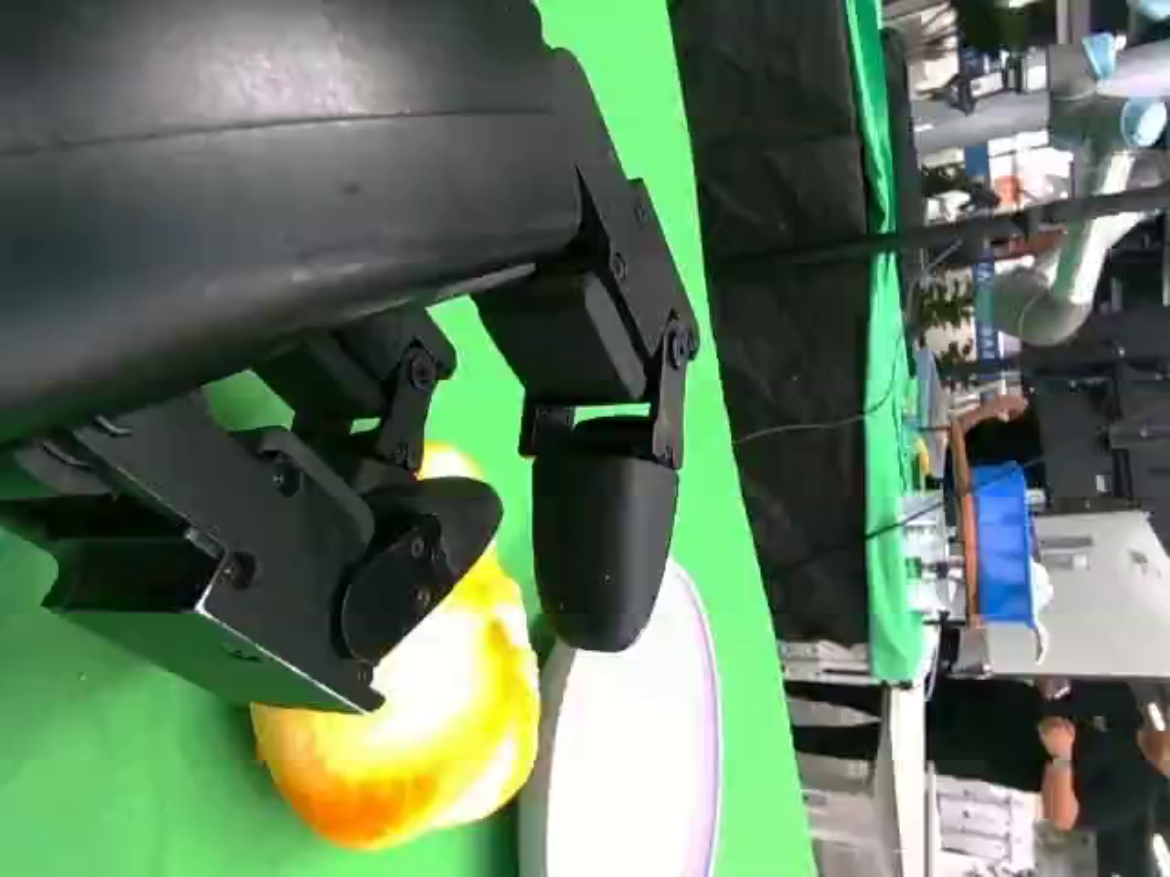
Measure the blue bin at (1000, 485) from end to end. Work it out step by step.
Actual size ≈ 24.7 cm
Edges: (1000, 465), (1007, 622)
Apparent size = √((1007 - 1000)² + (622 - 465)²) = 157 px
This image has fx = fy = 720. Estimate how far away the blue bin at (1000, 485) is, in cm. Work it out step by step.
Depth = focal length · actual size / apparent size = 720 · 24.7 / 157 = 113.3 cm
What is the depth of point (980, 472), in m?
1.170
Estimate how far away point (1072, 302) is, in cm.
142.3
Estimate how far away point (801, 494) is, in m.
1.053
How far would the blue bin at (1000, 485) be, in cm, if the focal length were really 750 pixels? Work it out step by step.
Depth = focal length · actual size / apparent size = 750 · 24.7 / 157 = 118.0 cm
